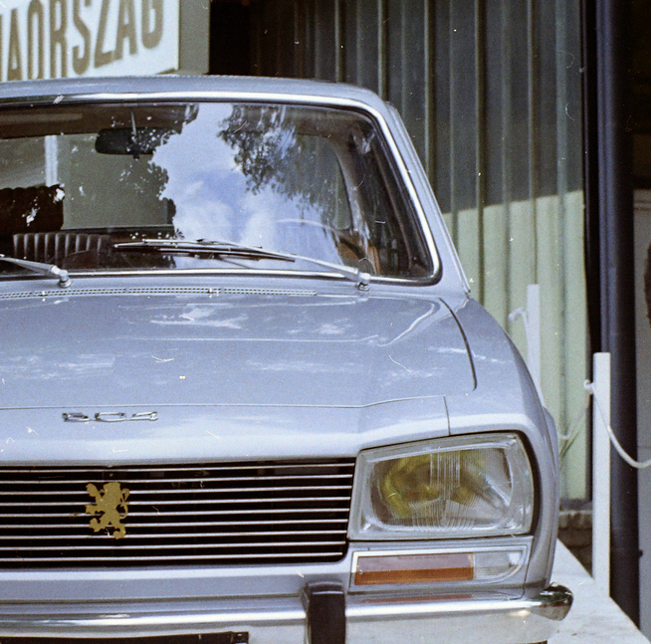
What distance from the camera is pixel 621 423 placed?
1062cm

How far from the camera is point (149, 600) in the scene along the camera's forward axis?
312cm

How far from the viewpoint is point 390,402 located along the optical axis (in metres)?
3.26

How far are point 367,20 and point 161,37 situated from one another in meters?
1.60

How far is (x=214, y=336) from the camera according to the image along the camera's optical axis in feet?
11.7

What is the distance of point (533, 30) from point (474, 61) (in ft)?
1.88

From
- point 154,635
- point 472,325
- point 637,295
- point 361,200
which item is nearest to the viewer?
point 154,635

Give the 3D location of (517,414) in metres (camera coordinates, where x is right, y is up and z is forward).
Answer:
(0.35, -0.17, 3.29)

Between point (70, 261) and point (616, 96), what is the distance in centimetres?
696

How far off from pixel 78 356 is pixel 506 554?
91 cm

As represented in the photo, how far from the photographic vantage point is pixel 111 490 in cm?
314

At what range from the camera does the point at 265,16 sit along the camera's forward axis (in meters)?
13.8

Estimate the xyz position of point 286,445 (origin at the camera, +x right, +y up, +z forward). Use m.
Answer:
(-0.07, -0.22, 3.14)

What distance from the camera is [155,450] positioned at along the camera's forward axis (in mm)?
3128

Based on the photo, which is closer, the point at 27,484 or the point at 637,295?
the point at 27,484

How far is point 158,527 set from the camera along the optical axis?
3.15 metres

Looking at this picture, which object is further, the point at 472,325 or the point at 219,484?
the point at 472,325

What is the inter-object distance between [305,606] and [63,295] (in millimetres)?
1167

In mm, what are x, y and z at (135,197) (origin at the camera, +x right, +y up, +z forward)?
(-485, 319, 4483)

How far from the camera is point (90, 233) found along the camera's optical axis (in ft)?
14.5

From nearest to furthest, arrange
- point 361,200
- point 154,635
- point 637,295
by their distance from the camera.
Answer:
point 154,635, point 361,200, point 637,295

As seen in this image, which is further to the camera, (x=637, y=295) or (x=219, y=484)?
(x=637, y=295)

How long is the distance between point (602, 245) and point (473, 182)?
1.28 meters
